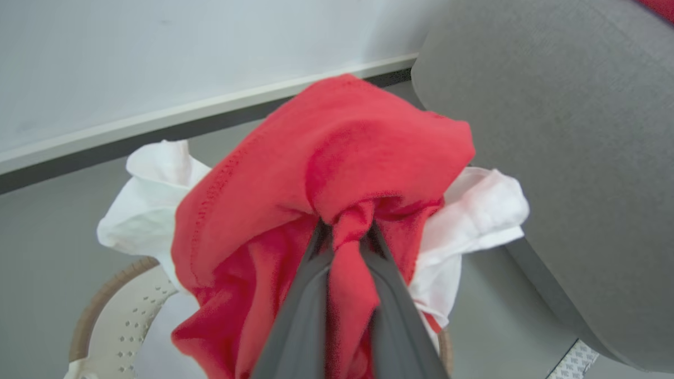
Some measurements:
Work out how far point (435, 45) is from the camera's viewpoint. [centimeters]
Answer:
40.7 cm, roughly.
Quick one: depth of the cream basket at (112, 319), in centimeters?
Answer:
About 22.7 cm.
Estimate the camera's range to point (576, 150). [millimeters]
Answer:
I'd estimate 285 mm.
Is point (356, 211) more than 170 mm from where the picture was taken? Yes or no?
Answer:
no
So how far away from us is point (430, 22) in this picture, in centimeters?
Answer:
Estimated at 53.6 cm.
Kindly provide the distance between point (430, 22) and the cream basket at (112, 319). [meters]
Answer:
Around 0.660 m.
